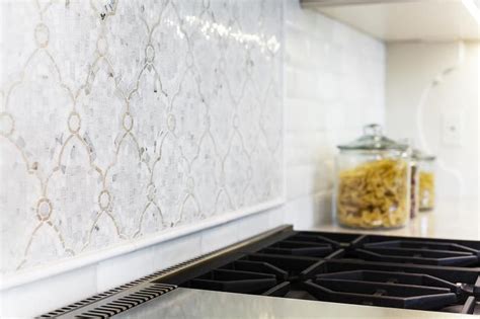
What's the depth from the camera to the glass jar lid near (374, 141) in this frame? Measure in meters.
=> The depth is 2.591 m.
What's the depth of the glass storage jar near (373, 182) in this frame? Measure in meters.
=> The depth is 2.505 m.
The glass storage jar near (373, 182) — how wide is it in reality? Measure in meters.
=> Around 0.172 m, I'd say.
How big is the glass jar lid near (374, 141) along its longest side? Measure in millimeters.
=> close to 159 mm
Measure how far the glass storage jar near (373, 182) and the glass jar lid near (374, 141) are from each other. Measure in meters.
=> Looks like 0.129 m.
